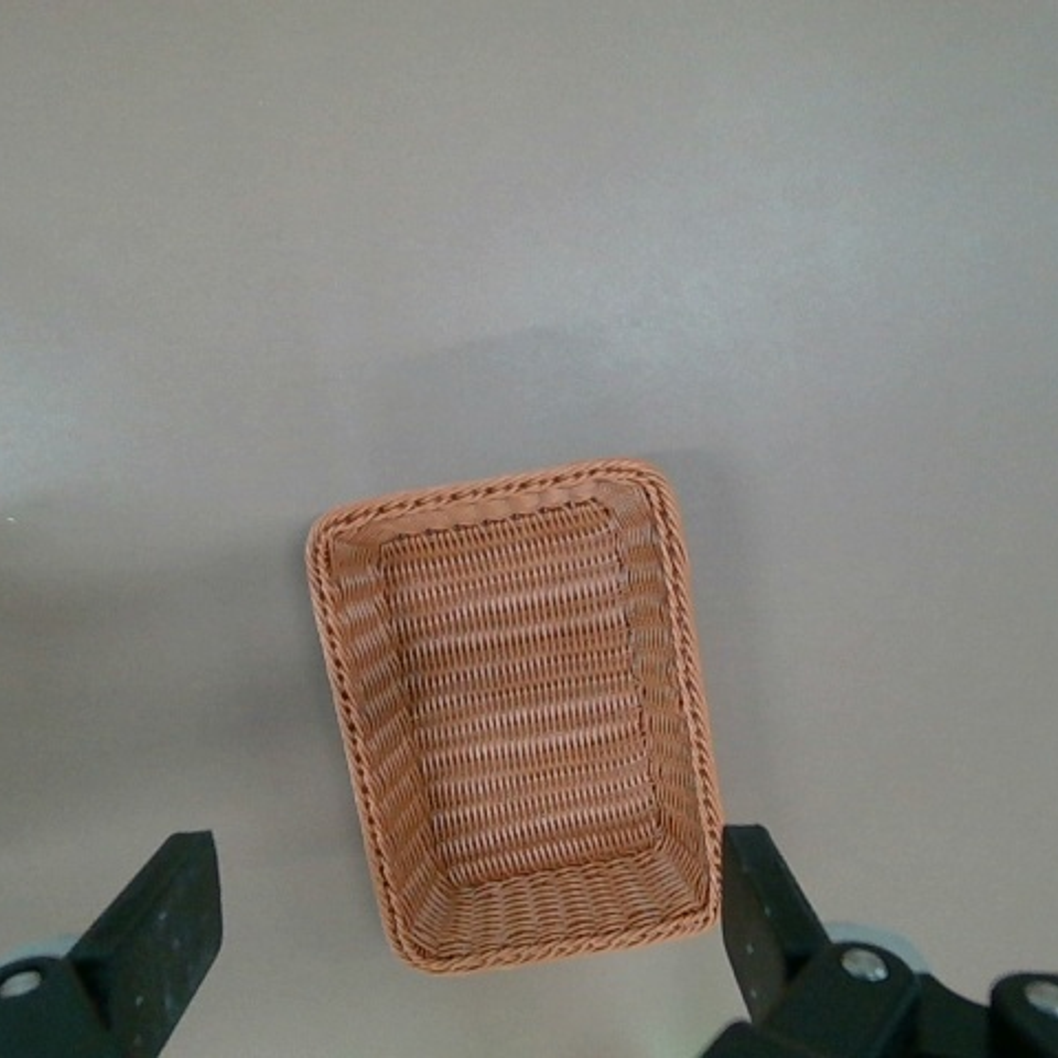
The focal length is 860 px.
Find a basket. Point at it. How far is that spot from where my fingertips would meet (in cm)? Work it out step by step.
Where the fingertips would meet: at (471, 843), depth ≈ 16.4 cm
Basket: at (505, 618), depth ≈ 62.0 cm
Forward = object depth − fingertip depth = 62.0 − 16.4 = 45.6 cm
Right of the fingertips ≈ -0.5 cm
Down from the fingertips ≈ 0.2 cm
Distance = √(forward² + right² + down²) = √(45.6² + (-0.5)² + 0.2²) = 45.6 cm
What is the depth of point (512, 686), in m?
0.628
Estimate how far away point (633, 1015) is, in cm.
67.0
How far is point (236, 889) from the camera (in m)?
0.661
